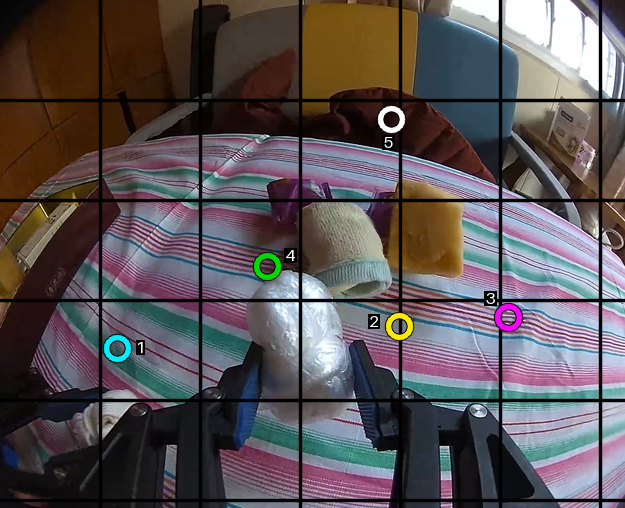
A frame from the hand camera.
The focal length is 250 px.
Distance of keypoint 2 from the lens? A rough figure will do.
I'd say 16 cm.
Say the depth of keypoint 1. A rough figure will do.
The depth is 14 cm.
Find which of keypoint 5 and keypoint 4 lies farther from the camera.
Keypoint 5 sits farther back.
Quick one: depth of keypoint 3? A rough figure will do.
That's 16 cm.
